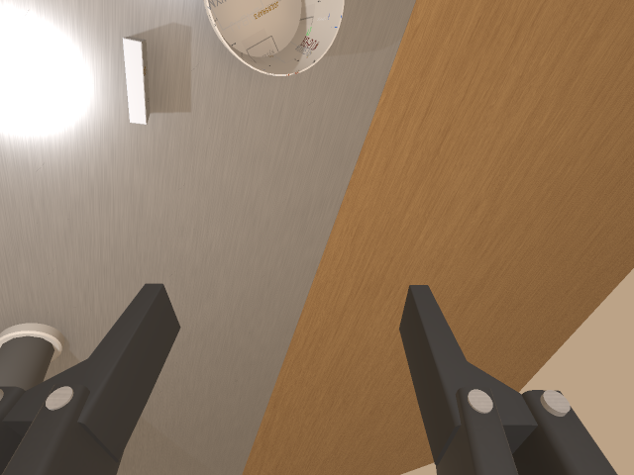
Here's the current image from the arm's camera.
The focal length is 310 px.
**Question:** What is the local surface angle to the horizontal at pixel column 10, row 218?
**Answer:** 0°.

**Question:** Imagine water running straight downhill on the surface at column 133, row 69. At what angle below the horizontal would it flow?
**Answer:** 0°.

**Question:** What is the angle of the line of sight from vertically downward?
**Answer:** 39°.

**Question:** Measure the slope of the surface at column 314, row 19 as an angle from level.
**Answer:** 84°.

